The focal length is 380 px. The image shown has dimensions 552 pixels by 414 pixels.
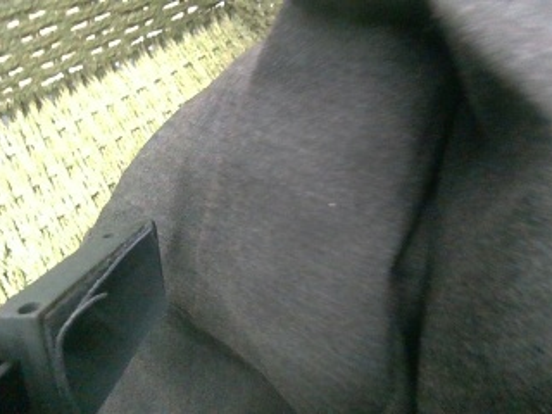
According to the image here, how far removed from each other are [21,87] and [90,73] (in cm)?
3.9

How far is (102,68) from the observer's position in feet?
0.824

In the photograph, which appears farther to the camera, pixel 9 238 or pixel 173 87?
pixel 173 87

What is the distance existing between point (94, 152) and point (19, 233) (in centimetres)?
5.8

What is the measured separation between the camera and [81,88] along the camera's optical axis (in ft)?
0.804

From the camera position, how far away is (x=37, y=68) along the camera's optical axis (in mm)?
233

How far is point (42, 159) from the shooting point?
227 mm

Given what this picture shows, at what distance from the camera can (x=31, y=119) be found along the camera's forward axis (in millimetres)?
237

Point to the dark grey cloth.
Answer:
(354,225)

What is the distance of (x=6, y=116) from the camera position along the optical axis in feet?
0.778

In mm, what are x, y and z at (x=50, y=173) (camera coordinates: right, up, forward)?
(-128, 19, 224)

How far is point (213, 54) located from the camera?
0.834 feet

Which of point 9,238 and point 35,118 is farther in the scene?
point 35,118

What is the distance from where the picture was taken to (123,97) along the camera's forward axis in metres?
0.243

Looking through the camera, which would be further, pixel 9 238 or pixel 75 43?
pixel 75 43

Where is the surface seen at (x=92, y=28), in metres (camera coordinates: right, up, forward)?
(-0.110, 0.108, 0.235)
